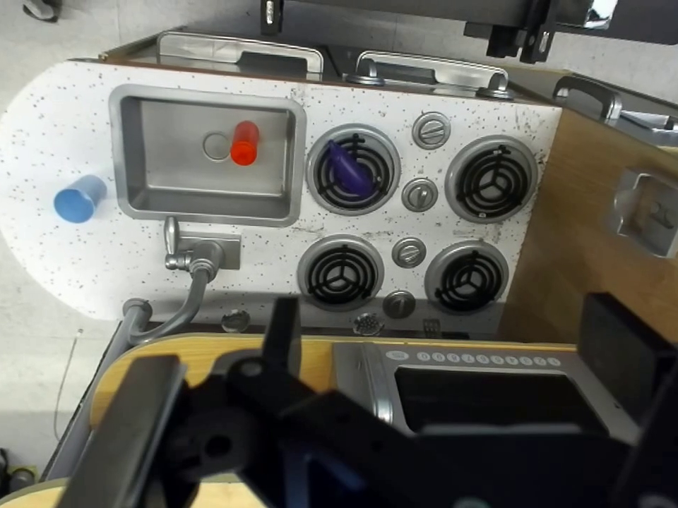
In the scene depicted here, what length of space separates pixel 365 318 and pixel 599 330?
0.617 metres

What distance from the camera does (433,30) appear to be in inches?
43.85

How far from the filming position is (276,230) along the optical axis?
0.748 m

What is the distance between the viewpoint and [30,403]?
1.570 meters

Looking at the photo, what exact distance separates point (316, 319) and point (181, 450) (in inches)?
28.15

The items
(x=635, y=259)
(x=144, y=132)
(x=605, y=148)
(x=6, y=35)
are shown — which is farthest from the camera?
(x=6, y=35)

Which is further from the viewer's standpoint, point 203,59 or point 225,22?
point 225,22

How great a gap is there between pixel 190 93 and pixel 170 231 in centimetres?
18.3

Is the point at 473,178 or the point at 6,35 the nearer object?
the point at 473,178

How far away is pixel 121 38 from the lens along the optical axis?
113.6 centimetres

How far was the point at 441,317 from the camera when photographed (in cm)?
81.7

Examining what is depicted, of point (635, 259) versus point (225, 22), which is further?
point (225, 22)

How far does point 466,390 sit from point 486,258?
0.327m

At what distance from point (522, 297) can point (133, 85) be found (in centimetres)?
61.0

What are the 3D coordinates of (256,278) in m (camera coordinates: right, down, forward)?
(-0.122, 0.036, 0.778)

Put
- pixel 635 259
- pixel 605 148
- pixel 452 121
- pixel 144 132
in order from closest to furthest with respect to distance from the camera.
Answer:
pixel 635 259 → pixel 605 148 → pixel 452 121 → pixel 144 132

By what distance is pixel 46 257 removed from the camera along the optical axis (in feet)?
2.461

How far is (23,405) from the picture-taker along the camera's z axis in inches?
61.84

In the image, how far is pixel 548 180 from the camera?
71.4cm

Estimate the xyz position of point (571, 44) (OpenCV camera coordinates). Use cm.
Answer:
(53.9, -48.7, 118.7)

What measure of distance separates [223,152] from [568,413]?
1.851 ft

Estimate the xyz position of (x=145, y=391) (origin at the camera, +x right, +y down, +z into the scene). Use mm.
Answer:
(-37, 26, 101)

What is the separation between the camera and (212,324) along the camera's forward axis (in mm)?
746
